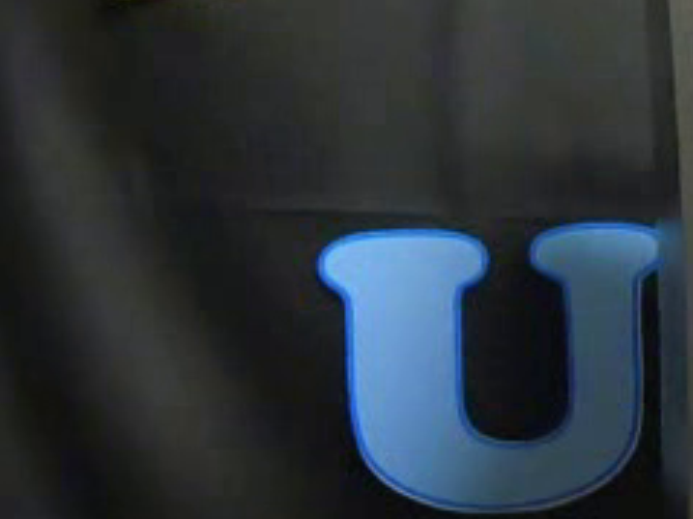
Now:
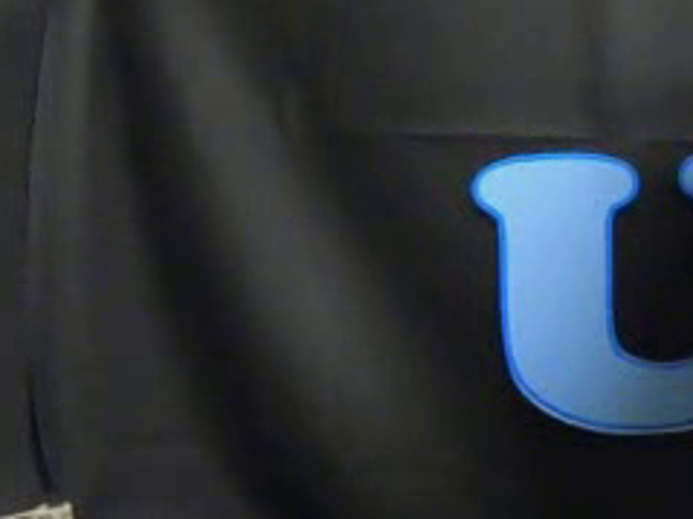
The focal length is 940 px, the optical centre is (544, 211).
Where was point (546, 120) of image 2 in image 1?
[396, 195]
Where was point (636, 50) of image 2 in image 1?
[488, 122]
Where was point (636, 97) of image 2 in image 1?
[487, 171]
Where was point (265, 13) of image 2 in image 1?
[115, 76]
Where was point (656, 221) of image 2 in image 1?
[506, 299]
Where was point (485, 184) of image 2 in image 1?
[333, 260]
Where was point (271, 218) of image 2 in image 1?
[114, 289]
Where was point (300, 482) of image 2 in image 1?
out of view
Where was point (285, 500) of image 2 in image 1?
out of view
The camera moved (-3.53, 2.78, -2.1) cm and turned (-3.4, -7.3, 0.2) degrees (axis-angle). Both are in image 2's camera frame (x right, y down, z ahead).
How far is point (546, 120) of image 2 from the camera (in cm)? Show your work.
In image 1: (396, 195)
Lens distortion: too large to triangulate
Estimated depth ≈ 94.2 cm
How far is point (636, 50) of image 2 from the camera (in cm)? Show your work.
In image 1: (488, 122)
Lens distortion: too large to triangulate
Estimated depth ≈ 93.5 cm
